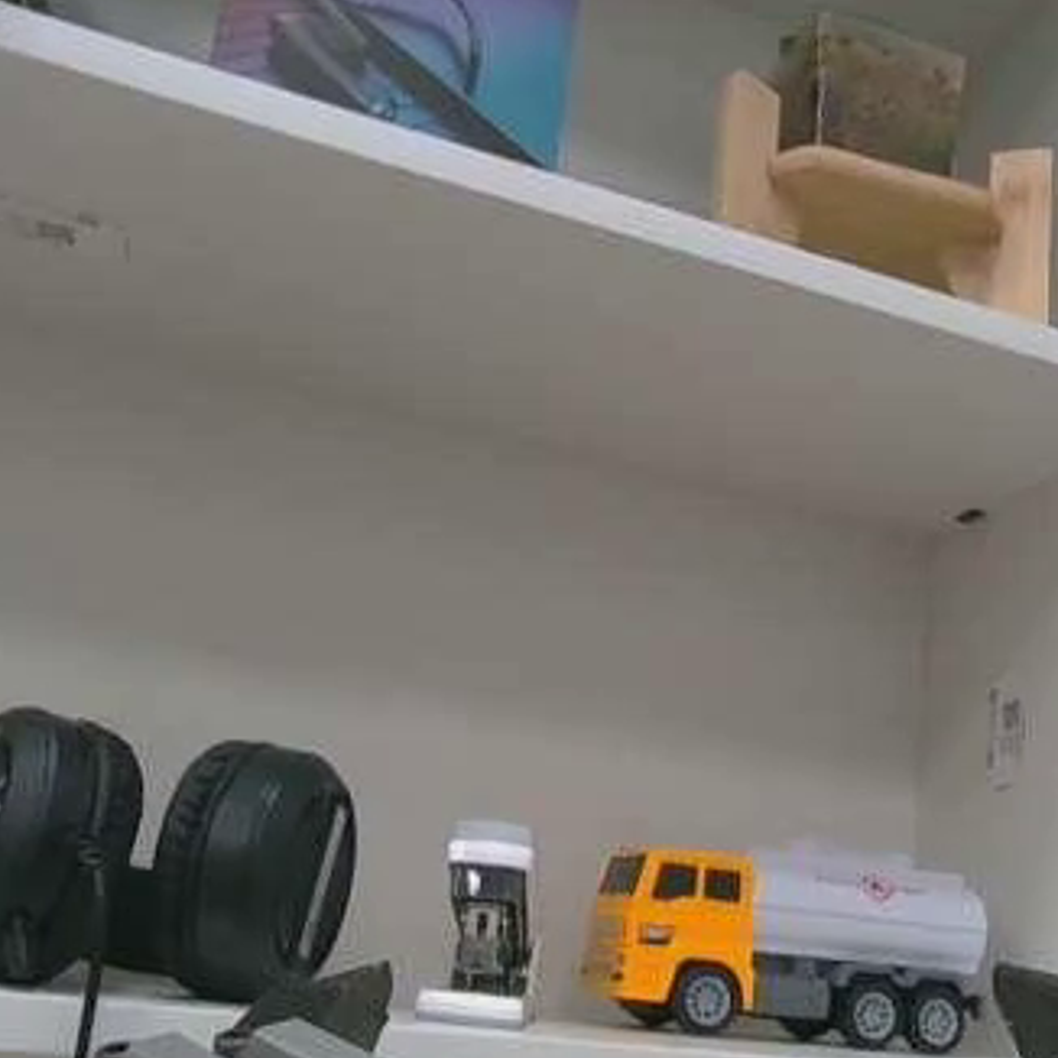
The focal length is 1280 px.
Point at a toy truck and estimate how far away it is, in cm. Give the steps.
Pixel: (812, 939)
Edge pixels: (592, 928), (987, 960)
Span in pixels = sqrt((987 - 592)**2 + (960 - 928)**2) = 396 px
Actual span ~ 19.9 cm
Distance from the camera = focal length * actual span / span in pixels = 1280 * 19.9 / 396 = 64.3 cm
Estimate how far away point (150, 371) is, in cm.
67.5
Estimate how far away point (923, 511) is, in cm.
78.5
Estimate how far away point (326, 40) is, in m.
0.564
